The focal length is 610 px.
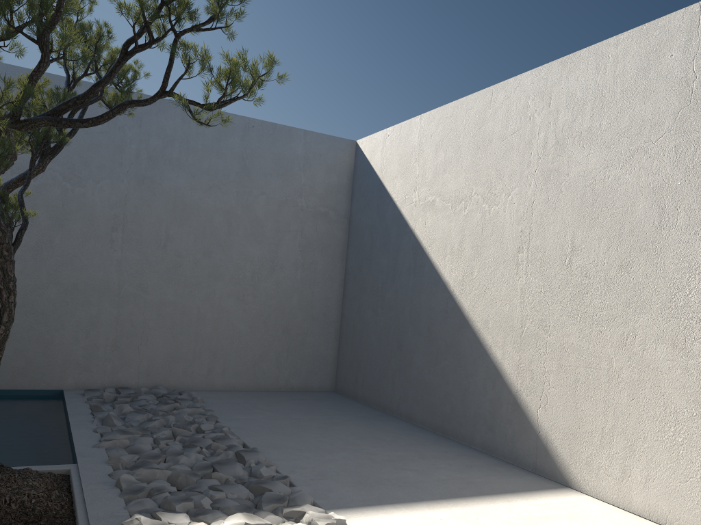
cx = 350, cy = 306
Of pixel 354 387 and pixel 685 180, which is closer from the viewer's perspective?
pixel 685 180

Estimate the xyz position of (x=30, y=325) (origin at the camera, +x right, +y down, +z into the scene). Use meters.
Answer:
(-2.78, 0.16, 5.26)

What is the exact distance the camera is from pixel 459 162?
4.93 meters

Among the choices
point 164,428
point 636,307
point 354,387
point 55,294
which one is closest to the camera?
point 636,307

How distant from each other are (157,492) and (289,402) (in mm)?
2817

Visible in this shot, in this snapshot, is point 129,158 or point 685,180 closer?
point 685,180

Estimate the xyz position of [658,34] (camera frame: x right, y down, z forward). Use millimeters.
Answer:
(1722, -1523, 3388)

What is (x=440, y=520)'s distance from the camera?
2.95m

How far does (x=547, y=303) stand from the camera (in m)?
3.97

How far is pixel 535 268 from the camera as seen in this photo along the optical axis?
4094 millimetres

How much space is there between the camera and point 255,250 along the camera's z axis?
6.16 metres

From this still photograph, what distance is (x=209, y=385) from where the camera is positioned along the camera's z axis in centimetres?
602

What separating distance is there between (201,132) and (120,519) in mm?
4161

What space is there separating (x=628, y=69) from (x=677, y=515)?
8.21 feet

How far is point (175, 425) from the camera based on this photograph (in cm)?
435

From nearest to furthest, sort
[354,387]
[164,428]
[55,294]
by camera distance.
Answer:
[164,428]
[55,294]
[354,387]

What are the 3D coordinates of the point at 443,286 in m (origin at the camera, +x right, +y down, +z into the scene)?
(0.77, -0.17, 5.01)

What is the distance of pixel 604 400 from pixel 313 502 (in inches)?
70.5

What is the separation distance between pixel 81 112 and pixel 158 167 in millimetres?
2527

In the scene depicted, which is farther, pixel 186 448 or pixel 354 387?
pixel 354 387

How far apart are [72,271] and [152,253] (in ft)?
2.33

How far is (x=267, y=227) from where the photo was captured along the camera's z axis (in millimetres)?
6198

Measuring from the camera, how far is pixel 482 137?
4694 millimetres
